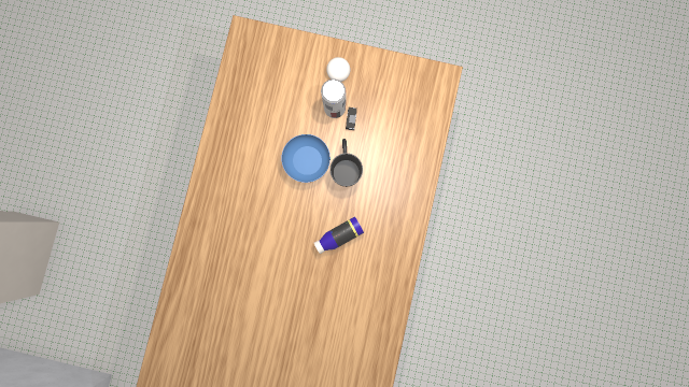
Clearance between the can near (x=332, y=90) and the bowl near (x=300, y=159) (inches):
2.5
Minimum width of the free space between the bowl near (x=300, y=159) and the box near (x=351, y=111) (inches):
2.6
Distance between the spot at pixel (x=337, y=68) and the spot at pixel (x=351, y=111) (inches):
4.1
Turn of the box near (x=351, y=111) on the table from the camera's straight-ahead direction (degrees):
9
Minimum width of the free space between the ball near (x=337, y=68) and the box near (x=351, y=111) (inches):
2.5
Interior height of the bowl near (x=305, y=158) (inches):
1.5
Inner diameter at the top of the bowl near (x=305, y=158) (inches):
4.4
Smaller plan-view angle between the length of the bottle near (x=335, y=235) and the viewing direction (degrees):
62
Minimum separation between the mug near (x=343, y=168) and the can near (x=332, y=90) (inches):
2.4
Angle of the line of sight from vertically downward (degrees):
4
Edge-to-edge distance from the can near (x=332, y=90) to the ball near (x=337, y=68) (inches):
1.2
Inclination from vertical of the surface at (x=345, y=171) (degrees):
90
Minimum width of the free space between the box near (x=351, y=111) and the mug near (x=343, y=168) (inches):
1.4
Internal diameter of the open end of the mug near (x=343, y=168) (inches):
2.8
